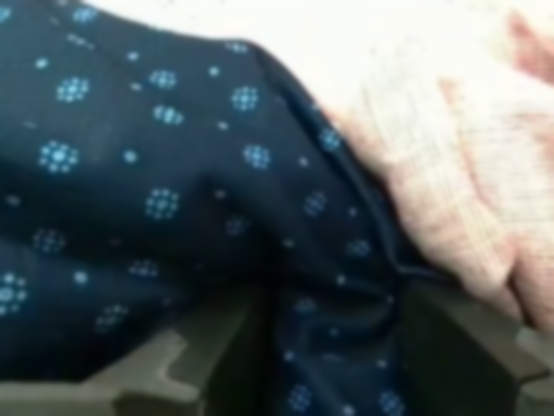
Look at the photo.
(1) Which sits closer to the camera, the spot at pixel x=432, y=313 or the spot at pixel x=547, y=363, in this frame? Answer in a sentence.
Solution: Of the spot at pixel x=432, y=313 and the spot at pixel x=547, y=363, the one in front from the camera's view is the spot at pixel x=547, y=363.
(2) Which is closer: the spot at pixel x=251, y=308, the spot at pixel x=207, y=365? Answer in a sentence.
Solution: Between the spot at pixel x=251, y=308 and the spot at pixel x=207, y=365, the one that comes first in depth is the spot at pixel x=207, y=365.
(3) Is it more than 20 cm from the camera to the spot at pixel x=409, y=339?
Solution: nope
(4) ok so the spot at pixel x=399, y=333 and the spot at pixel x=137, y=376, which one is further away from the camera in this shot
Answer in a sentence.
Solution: Depth comparison of the spot at pixel x=399, y=333 and the spot at pixel x=137, y=376: the farther is the spot at pixel x=399, y=333.
